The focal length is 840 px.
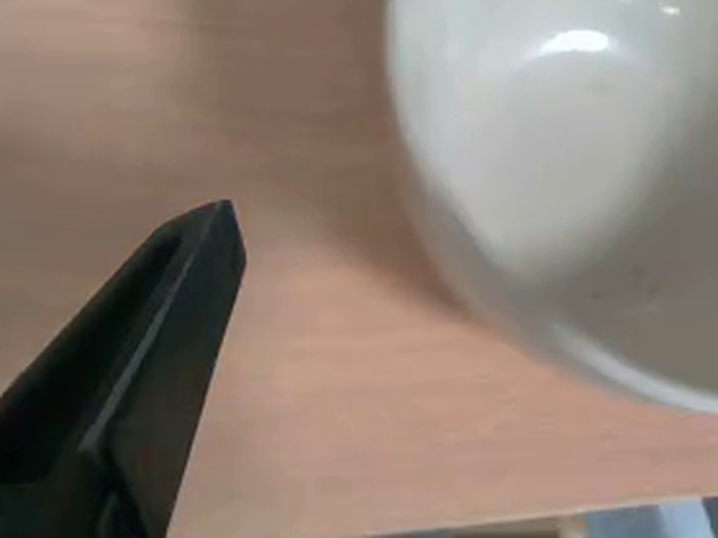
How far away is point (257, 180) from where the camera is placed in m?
0.20

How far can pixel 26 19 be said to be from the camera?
0.661 feet

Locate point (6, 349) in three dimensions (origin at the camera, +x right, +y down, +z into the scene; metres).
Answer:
(-0.068, 0.016, 0.178)

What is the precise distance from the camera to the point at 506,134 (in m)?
0.21

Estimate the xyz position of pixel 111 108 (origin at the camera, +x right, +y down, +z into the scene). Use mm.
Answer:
(-54, -36, 198)

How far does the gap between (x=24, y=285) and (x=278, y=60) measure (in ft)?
0.26

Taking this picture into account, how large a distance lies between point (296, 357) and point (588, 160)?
91 mm

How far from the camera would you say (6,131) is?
0.630 feet

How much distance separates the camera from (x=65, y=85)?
198mm

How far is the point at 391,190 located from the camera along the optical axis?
20.6 cm

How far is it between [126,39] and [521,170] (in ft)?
0.32

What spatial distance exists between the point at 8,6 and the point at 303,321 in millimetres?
97

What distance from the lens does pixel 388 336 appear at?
194 mm

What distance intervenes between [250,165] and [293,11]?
0.04 metres

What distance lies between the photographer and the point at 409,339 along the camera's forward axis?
194 millimetres

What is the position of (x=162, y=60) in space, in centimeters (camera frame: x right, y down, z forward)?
(-4.5, -4.9, 20.5)

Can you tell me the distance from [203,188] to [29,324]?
1.79 inches

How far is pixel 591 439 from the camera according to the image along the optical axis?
19.5 cm
